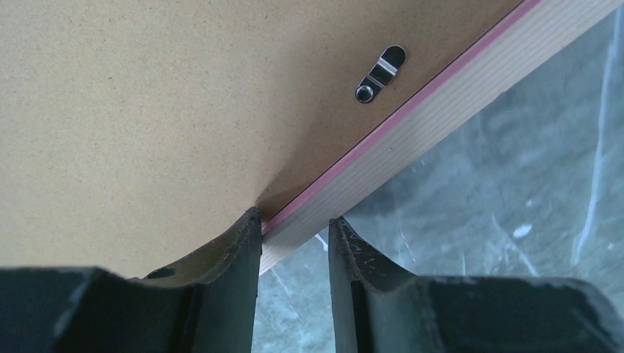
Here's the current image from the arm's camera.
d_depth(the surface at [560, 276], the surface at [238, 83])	28 millimetres
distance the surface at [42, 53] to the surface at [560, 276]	250 millimetres
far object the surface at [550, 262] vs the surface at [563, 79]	the surface at [550, 262]
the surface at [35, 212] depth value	170 millimetres
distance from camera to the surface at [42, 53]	125 millimetres
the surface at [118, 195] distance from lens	161 millimetres
